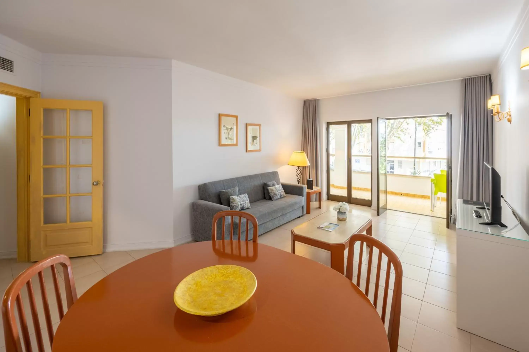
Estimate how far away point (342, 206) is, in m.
3.48
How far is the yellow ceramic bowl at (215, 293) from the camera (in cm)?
117.6
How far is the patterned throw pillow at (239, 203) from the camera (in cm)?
399.8
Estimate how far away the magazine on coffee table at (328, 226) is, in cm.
321.9
